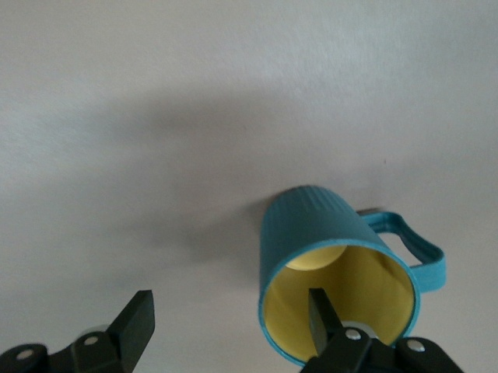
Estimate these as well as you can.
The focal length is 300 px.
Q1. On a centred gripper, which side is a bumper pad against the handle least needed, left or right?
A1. left

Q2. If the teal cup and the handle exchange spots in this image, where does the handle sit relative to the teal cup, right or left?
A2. left

